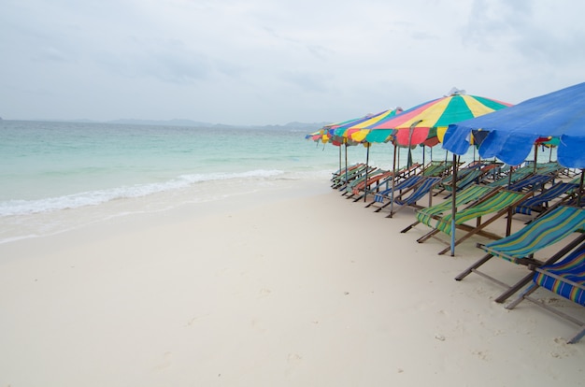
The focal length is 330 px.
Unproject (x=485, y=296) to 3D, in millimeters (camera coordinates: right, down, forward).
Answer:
(1800, 963, 3121)

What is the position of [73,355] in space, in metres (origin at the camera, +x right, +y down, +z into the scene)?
(-1.67, 1.23, 2.54)

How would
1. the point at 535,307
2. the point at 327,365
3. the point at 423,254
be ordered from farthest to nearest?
1. the point at 423,254
2. the point at 535,307
3. the point at 327,365

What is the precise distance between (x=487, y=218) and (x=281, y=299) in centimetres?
453

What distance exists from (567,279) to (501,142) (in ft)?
3.81

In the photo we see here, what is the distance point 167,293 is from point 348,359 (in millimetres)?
1996

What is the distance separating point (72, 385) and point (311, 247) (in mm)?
3049

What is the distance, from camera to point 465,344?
8.09 ft

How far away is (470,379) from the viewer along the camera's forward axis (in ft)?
7.00

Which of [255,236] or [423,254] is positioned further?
[255,236]

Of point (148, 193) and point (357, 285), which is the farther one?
point (148, 193)

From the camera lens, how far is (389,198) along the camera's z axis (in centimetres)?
686

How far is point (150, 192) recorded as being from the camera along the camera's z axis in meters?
10.3

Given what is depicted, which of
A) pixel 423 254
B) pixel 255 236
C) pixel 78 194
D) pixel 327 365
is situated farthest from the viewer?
pixel 78 194

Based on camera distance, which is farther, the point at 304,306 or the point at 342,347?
the point at 304,306

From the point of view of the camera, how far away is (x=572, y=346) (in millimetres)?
2385

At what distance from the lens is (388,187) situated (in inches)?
337

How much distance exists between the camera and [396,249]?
4516 mm

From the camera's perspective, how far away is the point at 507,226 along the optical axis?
409 cm

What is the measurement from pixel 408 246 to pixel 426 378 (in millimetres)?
2588

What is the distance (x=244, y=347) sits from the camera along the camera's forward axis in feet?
8.36

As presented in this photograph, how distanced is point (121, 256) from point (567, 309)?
5.00 m

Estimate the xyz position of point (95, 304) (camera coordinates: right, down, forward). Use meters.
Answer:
(-1.93, 1.08, 3.28)
